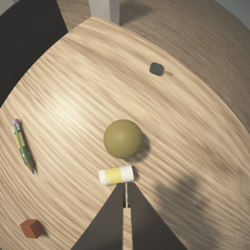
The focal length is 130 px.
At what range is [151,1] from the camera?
1352 mm

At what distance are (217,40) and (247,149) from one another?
2.022 meters

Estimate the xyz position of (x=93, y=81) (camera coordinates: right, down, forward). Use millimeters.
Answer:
(-58, -80, 225)

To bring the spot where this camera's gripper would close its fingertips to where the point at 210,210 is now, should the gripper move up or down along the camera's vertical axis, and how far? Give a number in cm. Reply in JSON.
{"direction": "down", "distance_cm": 13.9}

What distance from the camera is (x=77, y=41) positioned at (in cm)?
24.1

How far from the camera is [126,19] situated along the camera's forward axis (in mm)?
1224

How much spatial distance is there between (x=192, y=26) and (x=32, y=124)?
83.11 inches

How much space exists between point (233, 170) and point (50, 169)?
386 millimetres

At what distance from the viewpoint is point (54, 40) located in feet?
1.344

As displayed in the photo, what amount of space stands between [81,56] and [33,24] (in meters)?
0.311

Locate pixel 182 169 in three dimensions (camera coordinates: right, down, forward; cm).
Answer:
(10.4, 8.0, 20.7)

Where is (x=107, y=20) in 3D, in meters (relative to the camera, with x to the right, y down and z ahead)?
(-0.165, -1.076, 1.008)

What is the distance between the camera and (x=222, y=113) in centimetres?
23.0

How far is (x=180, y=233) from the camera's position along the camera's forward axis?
184mm

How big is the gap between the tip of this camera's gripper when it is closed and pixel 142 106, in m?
0.152

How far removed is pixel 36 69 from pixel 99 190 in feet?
0.934

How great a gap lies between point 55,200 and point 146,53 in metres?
0.344

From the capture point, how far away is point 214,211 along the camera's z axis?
0.194m

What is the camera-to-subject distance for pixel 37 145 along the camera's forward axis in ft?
0.656

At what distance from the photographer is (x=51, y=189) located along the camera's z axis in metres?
0.188
